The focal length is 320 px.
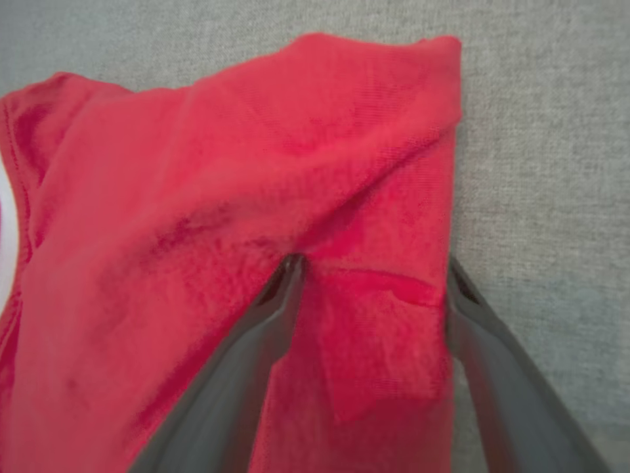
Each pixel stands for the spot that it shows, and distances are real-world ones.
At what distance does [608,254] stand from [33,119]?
0.246 metres

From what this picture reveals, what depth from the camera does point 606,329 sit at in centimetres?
7.5

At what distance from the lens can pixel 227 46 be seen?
145 millimetres

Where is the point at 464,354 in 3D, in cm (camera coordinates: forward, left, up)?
(7.4, -3.6, -2.9)

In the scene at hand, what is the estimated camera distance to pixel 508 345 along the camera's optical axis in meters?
0.064

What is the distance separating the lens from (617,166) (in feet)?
0.253

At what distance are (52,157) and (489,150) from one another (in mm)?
193

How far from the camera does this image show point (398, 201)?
0.093m

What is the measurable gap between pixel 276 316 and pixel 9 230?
16.4cm

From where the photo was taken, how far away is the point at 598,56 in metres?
0.081

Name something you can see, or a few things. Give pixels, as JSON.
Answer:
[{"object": "garment", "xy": [197, 198]}]

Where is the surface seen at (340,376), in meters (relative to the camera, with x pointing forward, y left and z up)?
(0.100, -0.008, -0.043)

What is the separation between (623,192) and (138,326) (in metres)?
0.154

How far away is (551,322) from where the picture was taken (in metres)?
0.081

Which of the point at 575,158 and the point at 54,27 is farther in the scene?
the point at 54,27

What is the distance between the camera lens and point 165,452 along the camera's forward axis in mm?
56

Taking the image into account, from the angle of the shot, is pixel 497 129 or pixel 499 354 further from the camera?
pixel 497 129

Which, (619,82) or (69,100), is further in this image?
(69,100)
